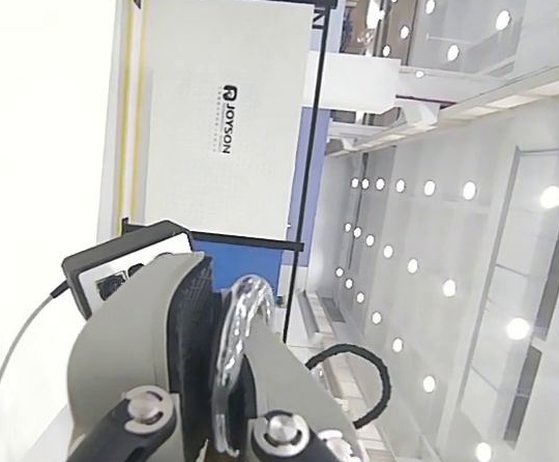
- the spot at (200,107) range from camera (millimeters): 3160
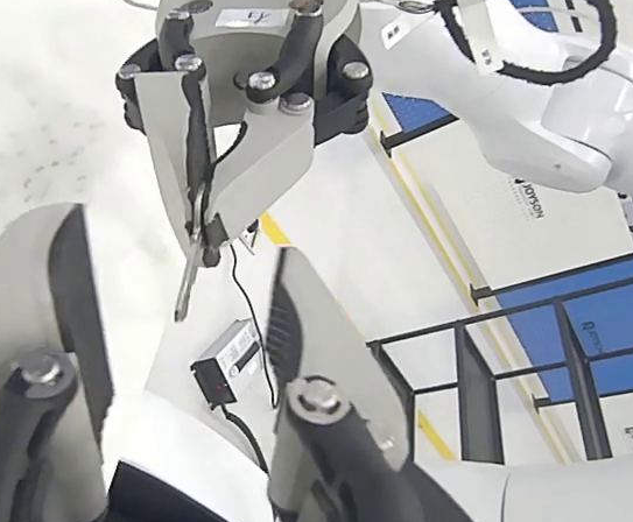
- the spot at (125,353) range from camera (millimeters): 354
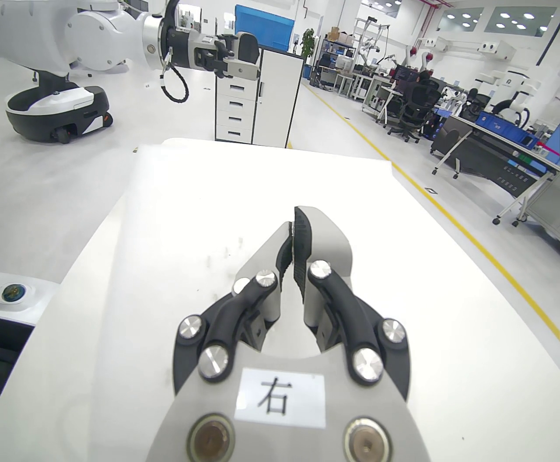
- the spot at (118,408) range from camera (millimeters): 140
